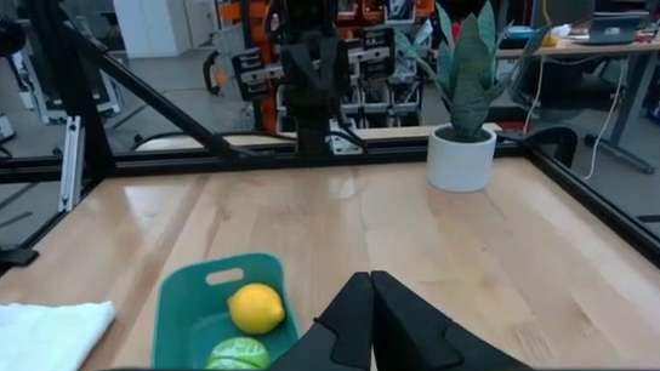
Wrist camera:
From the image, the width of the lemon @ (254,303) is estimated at 41 millimetres.
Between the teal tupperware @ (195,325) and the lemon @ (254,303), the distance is 68 millimetres.
